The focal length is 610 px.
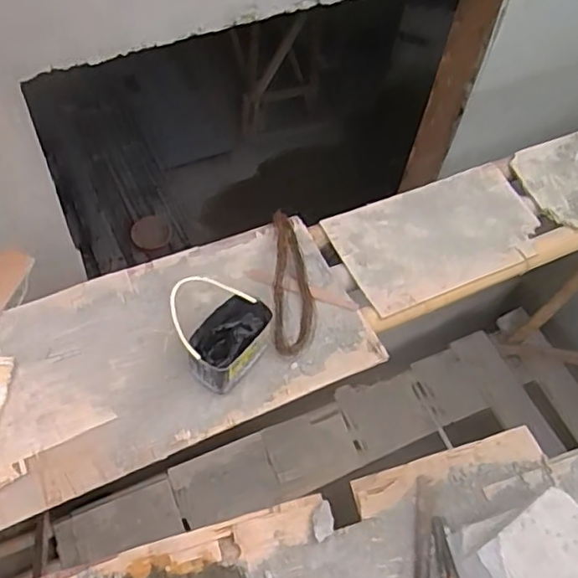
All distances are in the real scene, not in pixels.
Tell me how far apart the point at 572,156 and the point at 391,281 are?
2.370ft

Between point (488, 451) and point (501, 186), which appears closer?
point (488, 451)

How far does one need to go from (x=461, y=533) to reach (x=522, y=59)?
1.649 meters

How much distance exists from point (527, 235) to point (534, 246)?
0.036m

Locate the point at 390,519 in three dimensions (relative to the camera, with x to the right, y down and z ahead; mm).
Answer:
(207, 469, 1238)

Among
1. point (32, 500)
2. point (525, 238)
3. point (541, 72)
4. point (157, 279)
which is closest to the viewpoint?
point (32, 500)

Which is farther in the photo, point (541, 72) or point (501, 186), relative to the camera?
point (541, 72)

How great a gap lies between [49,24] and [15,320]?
63.5 cm

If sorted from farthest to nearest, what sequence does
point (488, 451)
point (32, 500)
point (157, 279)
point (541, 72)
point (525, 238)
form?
point (541, 72)
point (525, 238)
point (157, 279)
point (488, 451)
point (32, 500)

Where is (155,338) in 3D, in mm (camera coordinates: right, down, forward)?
(-305, 112, 1392)

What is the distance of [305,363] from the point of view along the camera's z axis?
1.391 m

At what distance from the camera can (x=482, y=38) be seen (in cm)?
178.2

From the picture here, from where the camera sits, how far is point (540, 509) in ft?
3.556

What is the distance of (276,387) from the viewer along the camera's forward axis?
4.462 feet

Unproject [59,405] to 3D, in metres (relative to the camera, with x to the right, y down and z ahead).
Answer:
(-0.488, 0.246, 1.294)

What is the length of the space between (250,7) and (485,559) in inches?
47.33

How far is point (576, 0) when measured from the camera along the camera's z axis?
1.953 meters

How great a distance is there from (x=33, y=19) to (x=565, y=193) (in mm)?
1415

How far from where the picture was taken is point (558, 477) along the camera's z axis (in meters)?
1.297

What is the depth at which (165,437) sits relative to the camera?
50.11 inches

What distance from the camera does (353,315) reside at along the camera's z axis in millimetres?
1479

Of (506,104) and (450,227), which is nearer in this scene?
(450,227)

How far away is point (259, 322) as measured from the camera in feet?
4.312
